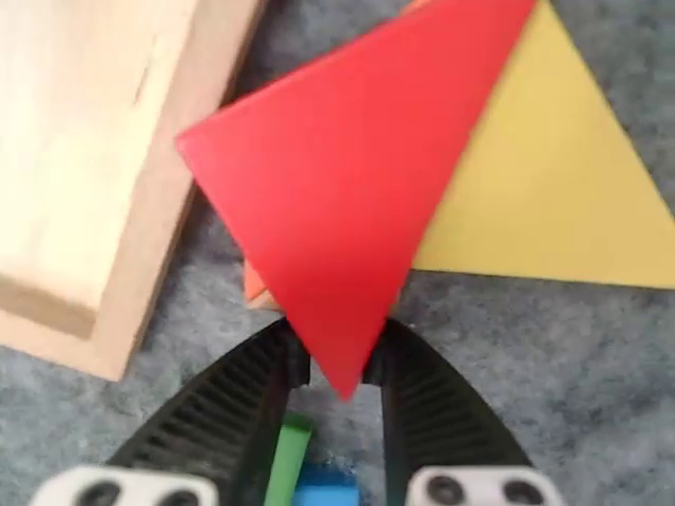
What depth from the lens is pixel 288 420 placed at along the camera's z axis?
0.127 m

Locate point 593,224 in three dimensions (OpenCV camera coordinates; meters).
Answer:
(0.055, -0.005, 0.101)

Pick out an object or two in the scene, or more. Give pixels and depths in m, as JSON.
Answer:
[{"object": "yellow triangle", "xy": [538, 200], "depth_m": 0.100}, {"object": "red triangle", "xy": [348, 200], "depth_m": 0.092}]

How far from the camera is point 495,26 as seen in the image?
0.271 feet

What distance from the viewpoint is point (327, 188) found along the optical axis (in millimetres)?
90

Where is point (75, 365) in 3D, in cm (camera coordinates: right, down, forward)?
(-6.2, 2.9, 11.7)

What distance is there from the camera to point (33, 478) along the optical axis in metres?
0.145

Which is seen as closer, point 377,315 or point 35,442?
point 377,315

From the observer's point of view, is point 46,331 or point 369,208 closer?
point 369,208

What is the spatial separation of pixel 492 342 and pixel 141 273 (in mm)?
86

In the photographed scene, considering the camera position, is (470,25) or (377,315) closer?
(470,25)

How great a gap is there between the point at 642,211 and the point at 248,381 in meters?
0.088

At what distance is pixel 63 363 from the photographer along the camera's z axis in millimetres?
116

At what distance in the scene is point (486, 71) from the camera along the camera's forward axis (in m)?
0.085

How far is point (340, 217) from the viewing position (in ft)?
0.305

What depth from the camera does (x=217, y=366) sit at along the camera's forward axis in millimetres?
98

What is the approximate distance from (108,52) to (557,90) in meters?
0.087

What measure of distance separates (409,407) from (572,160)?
5.8 cm
